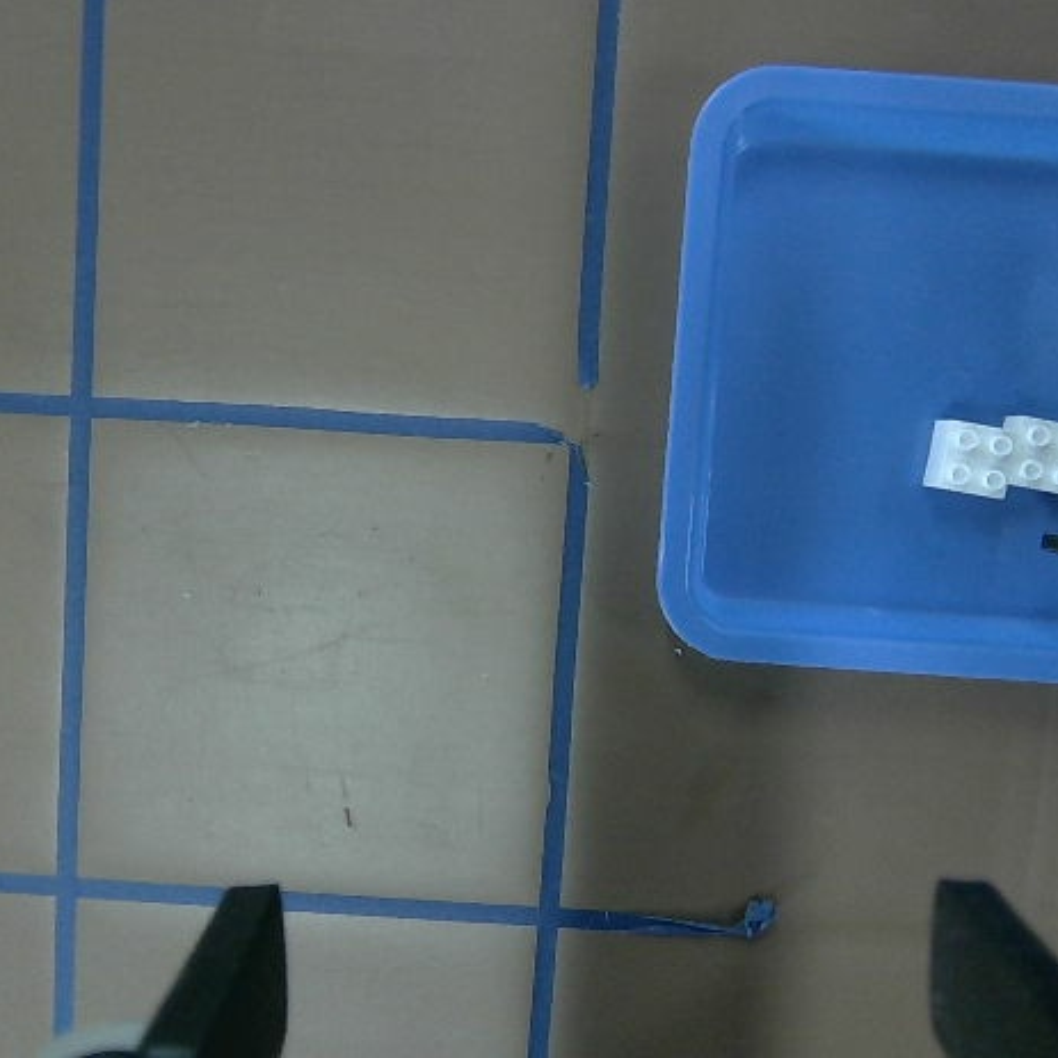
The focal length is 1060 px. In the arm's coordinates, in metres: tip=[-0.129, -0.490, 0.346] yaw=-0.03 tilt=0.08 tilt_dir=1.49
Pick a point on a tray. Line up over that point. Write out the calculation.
Tray: pixel (915, 247)
Spot straight below the gripper: (561, 606)
Gap right in the picture ≈ 0.171 m
Gap up in the picture ≈ 0.167 m
Picture right, in the arm's axes = (cos(yaw), sin(yaw)) = (cos(-0.03), sin(-0.03)) = (1.000, -0.030)
Picture up, in the arm's axes = (-sin(yaw), cos(yaw)) = (0.030, 1.000)
Move = gap right × picture right + gap up × picture up = 0.171 × (1.000, -0.030) + 0.167 × (0.030, 1.000) = (0.176, 0.162) m
Target = tip + move = (-0.129, -0.490) + (0.176, 0.162) = (0.047, -0.328) m
Distance to move = √(0.176² + 0.162²) = 0.239 m
Lined up before moving (within 0.02 m)? 0.239 ≥ 0.02, so no
